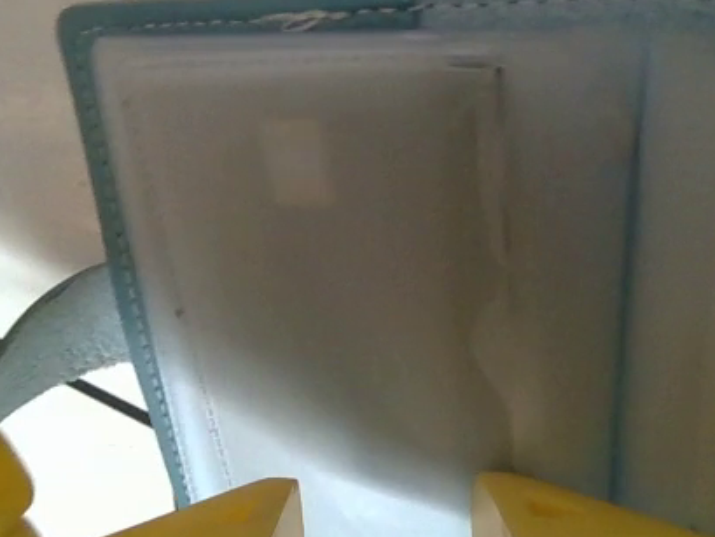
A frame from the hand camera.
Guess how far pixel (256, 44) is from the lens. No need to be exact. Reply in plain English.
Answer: Maybe 0.09 metres.
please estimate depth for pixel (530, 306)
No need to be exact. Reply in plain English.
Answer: The camera is 0.08 metres from pixel (530, 306).
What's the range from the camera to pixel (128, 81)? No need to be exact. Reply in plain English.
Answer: That's 0.10 metres.
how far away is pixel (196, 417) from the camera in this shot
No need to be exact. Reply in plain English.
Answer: Roughly 0.12 metres from the viewpoint.
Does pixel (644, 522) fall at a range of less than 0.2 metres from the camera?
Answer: yes
